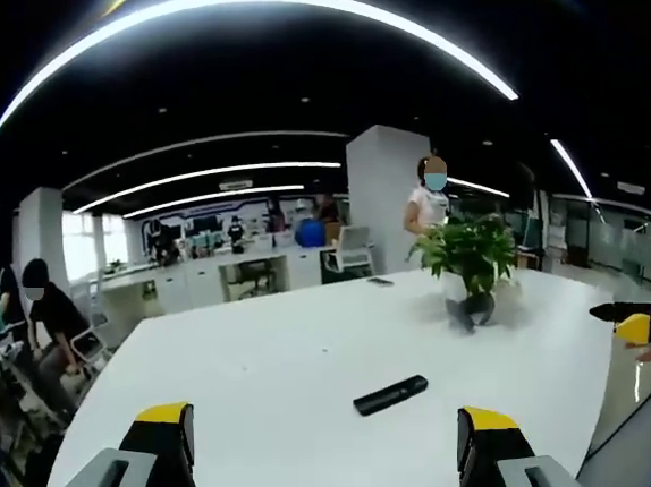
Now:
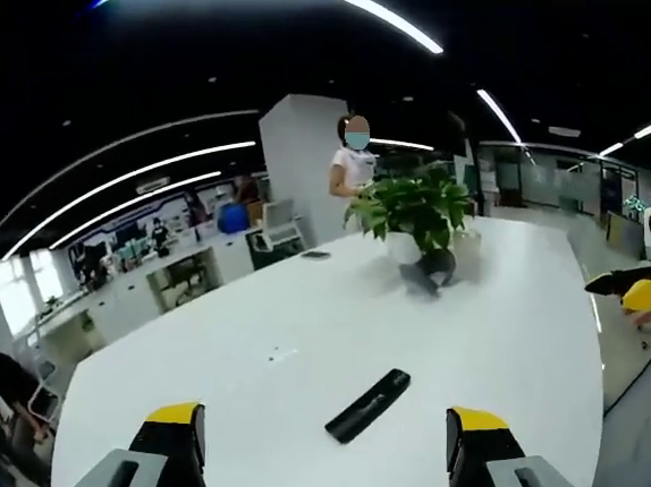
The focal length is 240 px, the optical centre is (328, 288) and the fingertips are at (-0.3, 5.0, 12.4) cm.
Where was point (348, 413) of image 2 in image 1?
[374, 396]
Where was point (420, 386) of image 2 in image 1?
[436, 393]
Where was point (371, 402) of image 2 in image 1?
[394, 392]
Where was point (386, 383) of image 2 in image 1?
[409, 383]
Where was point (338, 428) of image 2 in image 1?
[363, 405]
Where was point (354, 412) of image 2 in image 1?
[379, 396]
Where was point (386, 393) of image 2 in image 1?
[407, 389]
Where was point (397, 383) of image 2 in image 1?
[418, 385]
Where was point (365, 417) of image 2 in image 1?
[387, 402]
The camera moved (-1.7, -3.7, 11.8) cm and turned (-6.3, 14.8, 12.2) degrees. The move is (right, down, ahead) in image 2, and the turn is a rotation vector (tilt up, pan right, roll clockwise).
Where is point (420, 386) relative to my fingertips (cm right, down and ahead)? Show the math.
Same point in image 1: (436, 393)
Lens distortion: significant, but it mostly cancels in the depth
Without the rotation = (436, 393) rotated by (6.3, -14.8, -12.2) degrees = (380, 340)
Shift in y = 340 - 386 = -46 px
Pixels from centre = 340 - 288 = 52 px
Depth = (focal length * move down - pixels from centre * move ahead) / shift = (240 * (-3.7) - 52 * 11.8) / (-46) = (-888 - 613.6) / (-46) = -1501.6 / (-46) = 32.6 cm
Right of the camera ~ 14.0 cm
Down from the camera ~ 15.0 cm
From the fingertips = (right, down, depth) - fingertips = (14.0, 15.0, 32.6) - (-0.3, 5.0, 12.4) = (14.3, 10.0, 20.2) cm
Would closing now pinch that exact spot? no
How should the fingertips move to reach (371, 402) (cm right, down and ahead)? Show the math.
Same point in image 1: (394, 392)
Lens distortion: small
Without the rotation = (394, 392) rotated by (6.3, -14.8, -12.2) degrees = (346, 350)
Shift in y = 350 - 402 = -52 px
Pixels from centre = 350 - 288 = 62 px
Depth = (focal length * move down - pixels from centre * move ahead) / shift = (240 * (-3.7) - 62 * 11.8) / (-52) = (-888 - 731.6) / (-52) = -1619.6 / (-52) = 31.1 cm
Right of the camera ~ 6.1 cm
Down from the camera ~ 16.2 cm
From the fingertips = (right, down, depth) - fingertips = (6.1, 16.2, 31.1) - (-0.3, 5.0, 12.4) = (6.4, 11.2, 18.7) cm
Would closing now pinch that exact spot? no
